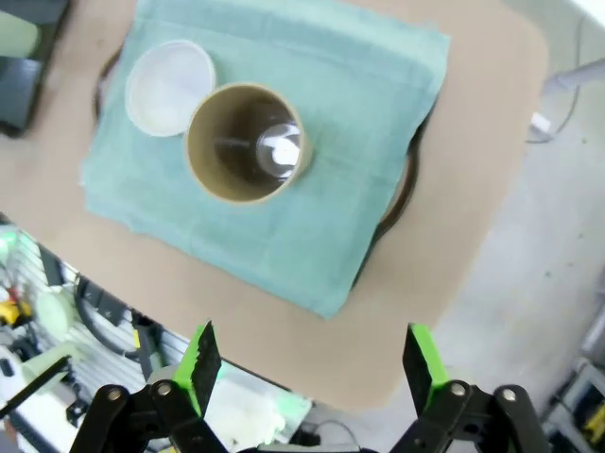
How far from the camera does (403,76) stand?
13.14 inches

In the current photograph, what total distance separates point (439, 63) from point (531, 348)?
1.54 m

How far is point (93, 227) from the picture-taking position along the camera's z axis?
0.45 meters

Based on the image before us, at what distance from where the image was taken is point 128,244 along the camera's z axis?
0.44m

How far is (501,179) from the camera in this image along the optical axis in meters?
0.36

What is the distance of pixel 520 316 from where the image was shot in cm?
130.9

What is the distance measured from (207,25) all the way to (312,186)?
0.24 m

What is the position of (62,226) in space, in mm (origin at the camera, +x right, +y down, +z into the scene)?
(-395, -13, 456)

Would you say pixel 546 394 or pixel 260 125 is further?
pixel 546 394

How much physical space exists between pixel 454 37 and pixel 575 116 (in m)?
1.28

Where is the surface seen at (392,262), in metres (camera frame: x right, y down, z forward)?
(0.101, 0.034, 0.396)

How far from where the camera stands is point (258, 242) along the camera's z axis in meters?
0.40

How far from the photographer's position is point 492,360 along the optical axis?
136.9 centimetres

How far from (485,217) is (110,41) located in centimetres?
55.7

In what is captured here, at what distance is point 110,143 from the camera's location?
0.40 metres

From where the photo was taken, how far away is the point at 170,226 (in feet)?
1.31

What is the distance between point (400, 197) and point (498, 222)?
44.26 inches

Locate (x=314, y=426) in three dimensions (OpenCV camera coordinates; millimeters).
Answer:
(35, 967, 1545)

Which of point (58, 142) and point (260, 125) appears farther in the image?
point (58, 142)

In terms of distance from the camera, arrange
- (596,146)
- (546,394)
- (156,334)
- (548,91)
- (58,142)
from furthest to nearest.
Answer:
(546,394) > (596,146) > (548,91) > (156,334) > (58,142)

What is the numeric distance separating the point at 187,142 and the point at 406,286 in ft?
0.97

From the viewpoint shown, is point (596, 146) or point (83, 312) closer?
point (83, 312)

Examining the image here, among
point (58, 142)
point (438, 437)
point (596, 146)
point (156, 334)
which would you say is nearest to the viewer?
point (438, 437)
